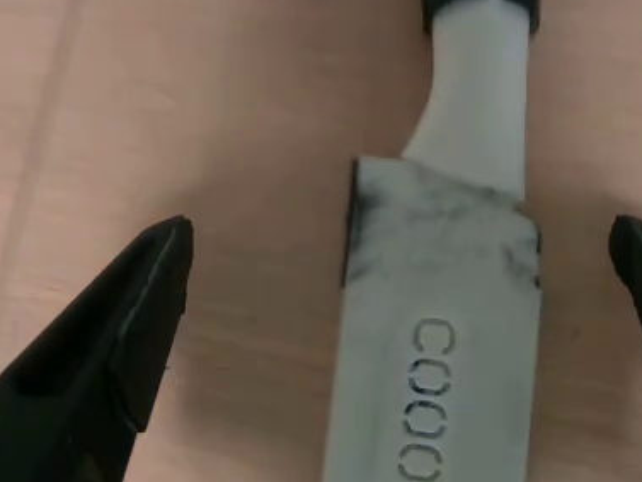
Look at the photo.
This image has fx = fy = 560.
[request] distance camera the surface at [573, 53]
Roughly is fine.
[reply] 15 centimetres
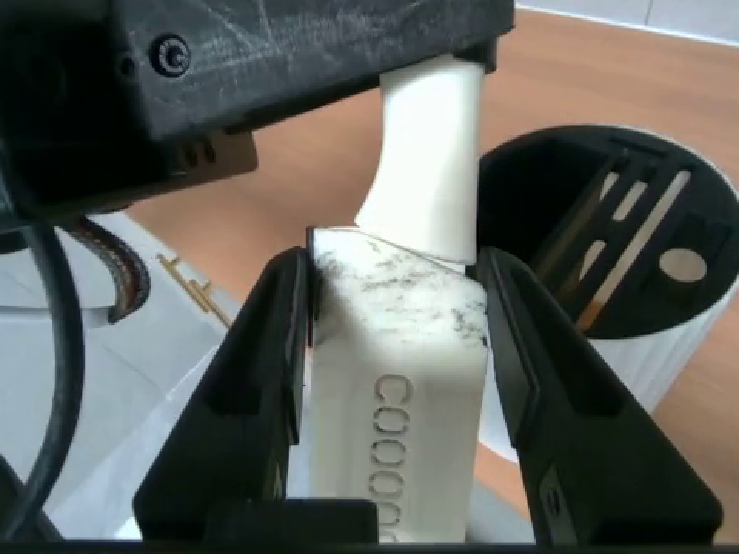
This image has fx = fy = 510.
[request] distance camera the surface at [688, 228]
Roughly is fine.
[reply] 26 centimetres
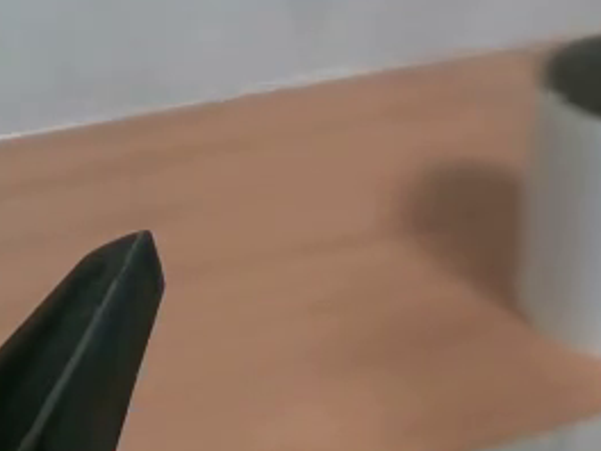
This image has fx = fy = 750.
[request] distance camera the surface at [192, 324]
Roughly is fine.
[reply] 61 centimetres
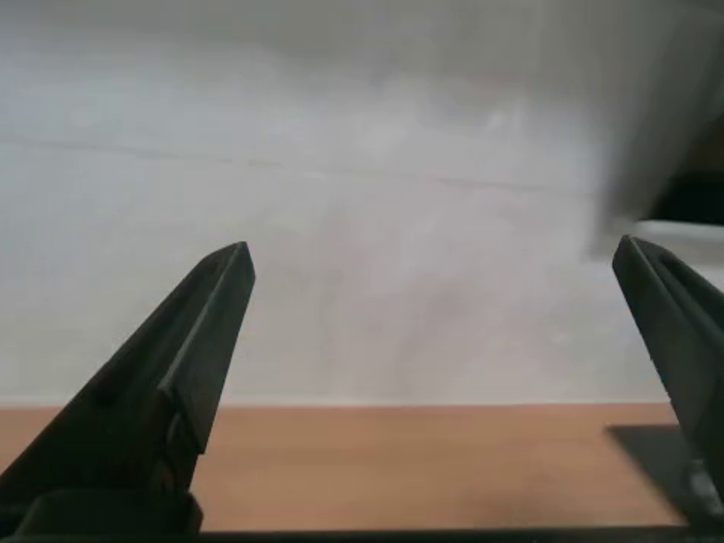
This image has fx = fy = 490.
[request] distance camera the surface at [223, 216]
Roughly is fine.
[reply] 70 centimetres
